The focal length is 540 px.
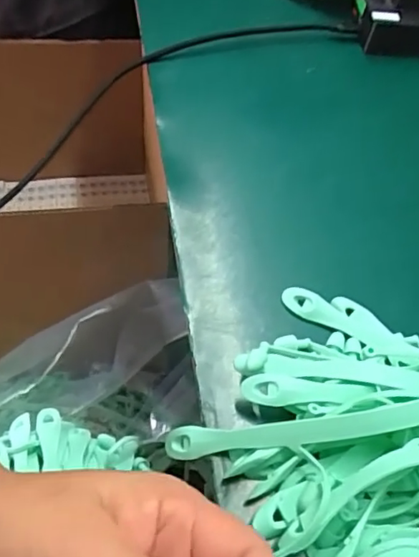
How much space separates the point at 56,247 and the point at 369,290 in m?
0.458

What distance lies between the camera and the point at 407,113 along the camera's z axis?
1.489ft

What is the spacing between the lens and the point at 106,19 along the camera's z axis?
828 mm

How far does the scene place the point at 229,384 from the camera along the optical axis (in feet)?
1.045

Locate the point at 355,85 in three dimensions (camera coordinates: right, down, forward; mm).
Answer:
(128, -169, 466)

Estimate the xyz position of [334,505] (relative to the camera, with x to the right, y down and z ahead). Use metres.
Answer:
(0.058, 0.104, 0.250)

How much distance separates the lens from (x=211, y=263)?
1.204 feet

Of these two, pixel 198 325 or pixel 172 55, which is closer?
pixel 198 325

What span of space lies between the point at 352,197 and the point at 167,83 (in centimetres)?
18.4

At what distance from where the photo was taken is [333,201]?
408mm

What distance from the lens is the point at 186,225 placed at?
1.252ft

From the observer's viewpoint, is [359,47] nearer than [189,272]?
No

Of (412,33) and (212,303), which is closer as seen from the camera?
(212,303)

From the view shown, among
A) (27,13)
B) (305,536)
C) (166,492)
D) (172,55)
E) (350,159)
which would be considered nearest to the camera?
(166,492)

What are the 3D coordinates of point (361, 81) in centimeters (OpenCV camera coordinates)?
(13.4, -17.4, 47.1)

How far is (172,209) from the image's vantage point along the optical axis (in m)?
0.386

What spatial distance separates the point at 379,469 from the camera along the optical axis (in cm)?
25.0

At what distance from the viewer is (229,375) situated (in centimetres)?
32.1

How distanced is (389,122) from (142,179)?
69.3 cm

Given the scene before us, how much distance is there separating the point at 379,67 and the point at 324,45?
0.055m

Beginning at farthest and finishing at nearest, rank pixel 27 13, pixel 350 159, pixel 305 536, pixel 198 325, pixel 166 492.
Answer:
pixel 27 13 → pixel 350 159 → pixel 198 325 → pixel 305 536 → pixel 166 492

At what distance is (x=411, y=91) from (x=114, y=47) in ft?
1.646

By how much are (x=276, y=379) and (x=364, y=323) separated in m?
0.078
